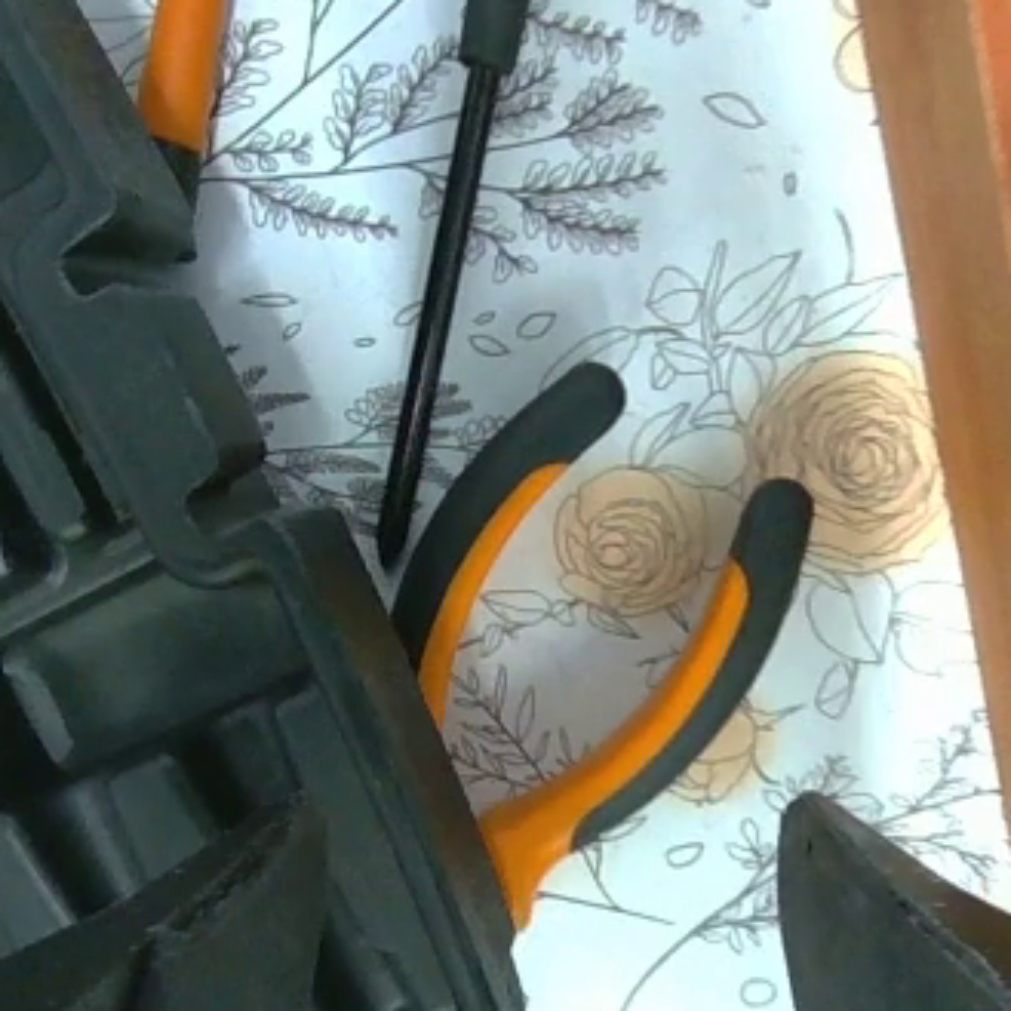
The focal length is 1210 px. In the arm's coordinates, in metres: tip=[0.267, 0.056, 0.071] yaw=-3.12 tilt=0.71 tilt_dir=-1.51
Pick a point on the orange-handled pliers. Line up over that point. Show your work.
Orange-handled pliers: at (588, 797)
Going straight down, the gripper lands at: (566, 714)
Gap right in the picture ≈ 0.004 m
Gap up in the picture ≈ -0.011 m
Picture right, in the arm's axes = (cos(yaw), sin(yaw)) = (cos(-3.12), sin(-3.12)) = (-1.000, -0.022)
Picture up, in the arm's axes = (-sin(yaw), cos(yaw)) = (0.022, -1.000)
Move = gap right · picture right + gap up · picture up = 0.004 · (-1.000, -0.022) + (-0.011) · (0.022, -1.000) = (-0.004, 0.011) m
Goal = tip + move = (0.267, 0.056) + (-0.004, 0.011) = (0.263, 0.067) m
Length of the move = √((-0.004)² + 0.011²) = 0.012 m
Lined up before the move (within 0.02 m)? 0.012 < 0.02, so yes
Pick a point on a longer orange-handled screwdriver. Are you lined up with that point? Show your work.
Longer orange-handled screwdriver: at (185, 87)
Going straight down, the gripper lands at: (566, 714)
Gap right in the picture ≈ -0.060 m
Gap up in the picture ≈ 0.103 m
Picture right, in the arm's axes = (cos(yaw), sin(yaw)) = (cos(-3.12), sin(-3.12)) = (-1.000, -0.022)
Picture up, in the arm's axes = (-sin(yaw), cos(yaw)) = (0.022, -1.000)
Move = gap right · picture right + gap up · picture up = -0.060 · (-1.000, -0.022) + 0.103 · (0.022, -1.000) = (0.062, -0.102) m
Goal = tip + move = (0.267, 0.056) + (0.062, -0.102) = (0.329, -0.046) m
Length of the move = √(0.062² + (-0.102)²) = 0.119 m
Lined up (within 0.02 m)? 0.119 ≥ 0.02, so no
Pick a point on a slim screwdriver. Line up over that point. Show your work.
Slim screwdriver: at (487, 44)
Going straight down, the gripper lands at: (566, 714)
Gap right in the picture ≈ -0.012 m
Gap up in the picture ≈ 0.108 m
Picture right, in the arm's axes = (cos(yaw), sin(yaw)) = (cos(-3.12), sin(-3.12)) = (-1.000, -0.022)
Picture up, in the arm's axes = (-sin(yaw), cos(yaw)) = (0.022, -1.000)
Move = gap right · picture right + gap up · picture up = -0.012 · (-1.000, -0.022) + 0.108 · (0.022, -1.000) = (0.014, -0.108) m
Goal = tip + move = (0.267, 0.056) + (0.014, -0.108) = (0.281, -0.052) m
Length of the move = √(0.014² + (-0.108)²) = 0.109 m
Lined up before the move (within 0.02 m)? 0.109 ≥ 0.02, so no
